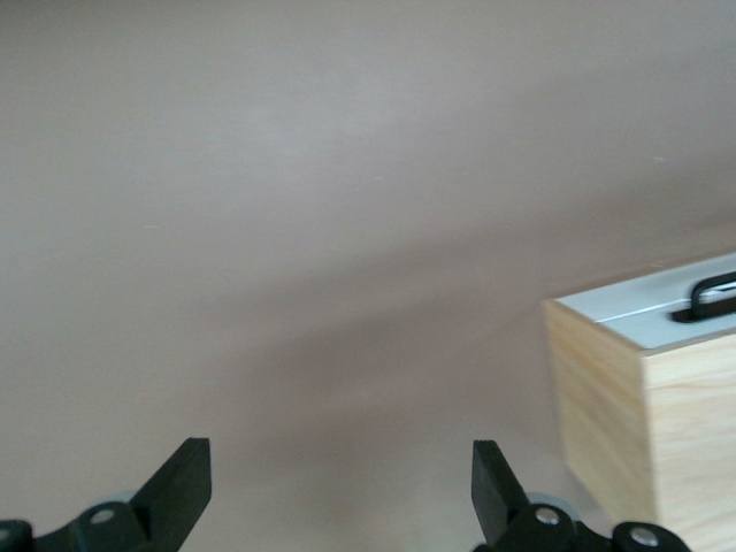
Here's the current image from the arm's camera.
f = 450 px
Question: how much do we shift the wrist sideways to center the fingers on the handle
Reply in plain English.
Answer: That's 338 mm right.

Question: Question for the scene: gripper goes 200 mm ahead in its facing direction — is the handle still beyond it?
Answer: Yes.

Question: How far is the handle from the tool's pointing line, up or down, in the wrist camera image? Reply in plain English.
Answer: It's 8 mm up.

